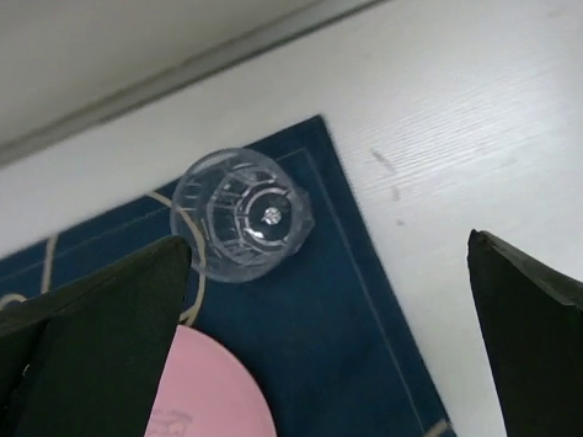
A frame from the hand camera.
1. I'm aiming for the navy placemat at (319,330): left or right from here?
Left
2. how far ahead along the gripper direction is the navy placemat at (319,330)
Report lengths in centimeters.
Approximately 6.8 cm
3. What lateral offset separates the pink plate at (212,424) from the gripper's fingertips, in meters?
0.095 m left
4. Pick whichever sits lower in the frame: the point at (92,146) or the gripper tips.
The gripper tips
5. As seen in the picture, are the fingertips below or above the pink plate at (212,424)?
Above
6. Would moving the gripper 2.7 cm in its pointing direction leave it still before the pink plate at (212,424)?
No
